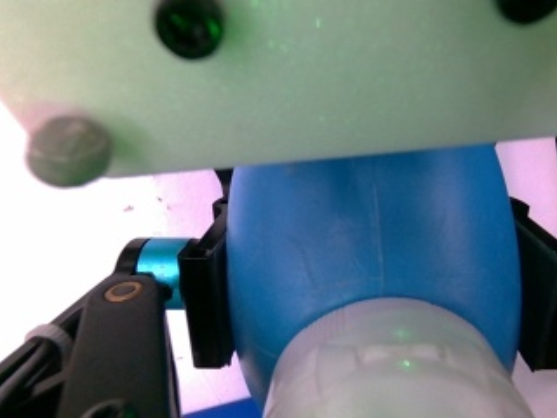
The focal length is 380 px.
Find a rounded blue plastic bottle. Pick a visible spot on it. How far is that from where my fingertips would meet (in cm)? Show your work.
Where the fingertips would meet: pixel (364, 234), depth ≈ 11.4 cm
Rounded blue plastic bottle: pixel (361, 229), depth ≈ 7.1 cm
Ahead = object depth - fingertip depth = 7.1 - 11.4 = -4.3 cm
Right of the fingertips ≈ -0.4 cm
Down from the fingertips ≈ -0.4 cm
Total distance = √(ahead² + right² + down²) = √((-4.3)² + (-0.4)² + (-0.4)²) = 4.3 cm
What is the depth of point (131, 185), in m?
0.254
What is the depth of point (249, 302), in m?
0.074
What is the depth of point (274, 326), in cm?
7.0
